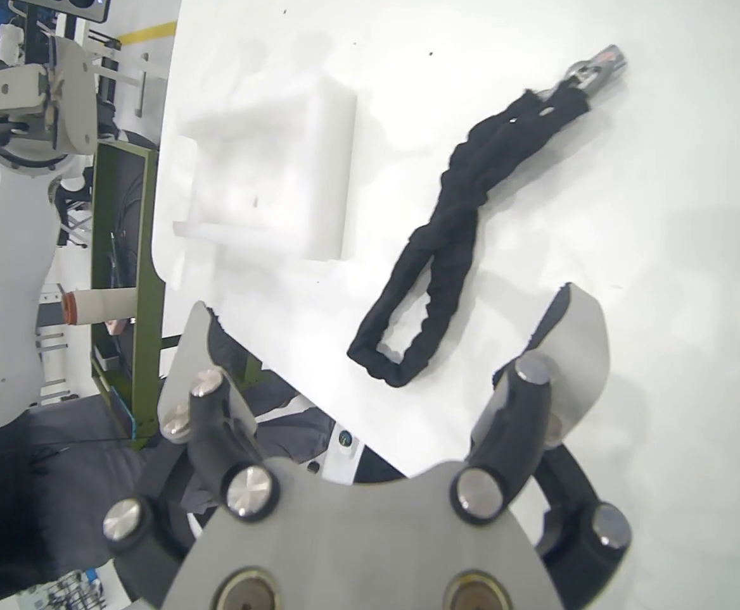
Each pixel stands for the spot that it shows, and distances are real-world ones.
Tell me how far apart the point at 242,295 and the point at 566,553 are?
405mm

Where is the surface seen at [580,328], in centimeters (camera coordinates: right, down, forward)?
(6.2, 0.7, 8.8)

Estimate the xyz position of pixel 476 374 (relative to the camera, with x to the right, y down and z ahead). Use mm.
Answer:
(85, 55, 245)

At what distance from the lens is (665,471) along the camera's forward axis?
183 millimetres

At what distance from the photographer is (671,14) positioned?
0.145 metres

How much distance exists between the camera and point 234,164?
35.2 cm

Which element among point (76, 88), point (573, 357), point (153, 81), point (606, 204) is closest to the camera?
point (573, 357)

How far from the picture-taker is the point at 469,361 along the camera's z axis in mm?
247

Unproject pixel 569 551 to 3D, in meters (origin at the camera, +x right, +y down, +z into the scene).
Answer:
(0.044, 0.055, 0.065)

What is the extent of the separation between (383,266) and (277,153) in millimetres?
173

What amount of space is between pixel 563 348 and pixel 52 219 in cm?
45.4

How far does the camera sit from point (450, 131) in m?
0.228

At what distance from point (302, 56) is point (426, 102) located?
0.163m

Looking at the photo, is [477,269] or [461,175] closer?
[461,175]

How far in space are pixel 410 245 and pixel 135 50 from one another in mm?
3288

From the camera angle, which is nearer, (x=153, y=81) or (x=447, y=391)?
(x=447, y=391)

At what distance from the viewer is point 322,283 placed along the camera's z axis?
1.059 feet

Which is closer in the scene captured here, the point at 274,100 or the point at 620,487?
the point at 620,487

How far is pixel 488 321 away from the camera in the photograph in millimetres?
234

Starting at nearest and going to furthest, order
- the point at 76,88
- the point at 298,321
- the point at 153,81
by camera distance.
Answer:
the point at 76,88
the point at 298,321
the point at 153,81

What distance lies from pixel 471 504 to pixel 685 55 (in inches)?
10.18

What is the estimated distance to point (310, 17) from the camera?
0.930 feet

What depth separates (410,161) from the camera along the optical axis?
0.250 m
